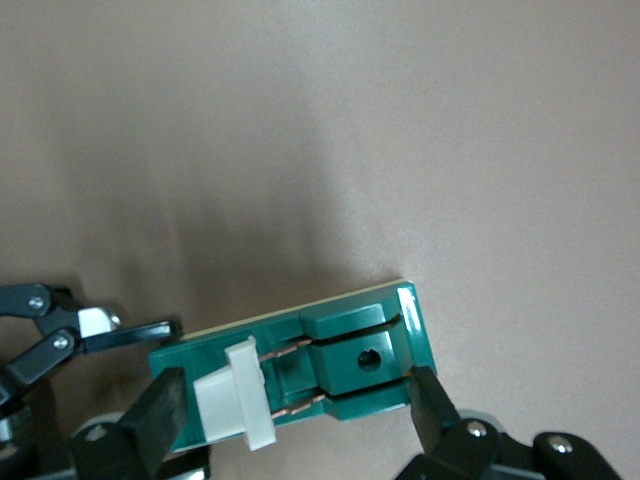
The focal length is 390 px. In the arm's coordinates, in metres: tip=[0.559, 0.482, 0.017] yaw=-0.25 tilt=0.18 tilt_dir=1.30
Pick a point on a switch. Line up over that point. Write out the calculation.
Switch: at (350, 352)
Spot straight below the gripper: (297, 382)
Offset right in the image ≈ 0.021 m
Offset up in the image ≈ 0.016 m
Image right, in the arm's axes = (cos(yaw), sin(yaw)) = (cos(-0.25), sin(-0.25)) = (0.969, -0.247)
Image up, in the arm's axes = (-sin(yaw), cos(yaw)) = (0.247, 0.969)
Move = offset right × image right + offset up × image up = 0.021 × (0.969, -0.247) + 0.016 × (0.247, 0.969) = (0.024, 0.010) m
New position = tip + move = (0.559, 0.482) + (0.024, 0.010) = (0.583, 0.492) m
Distance to move = √(0.024² + 0.010²) = 0.026 m
Lined up already (within 0.02 m)? 0.026 ≥ 0.02, so no
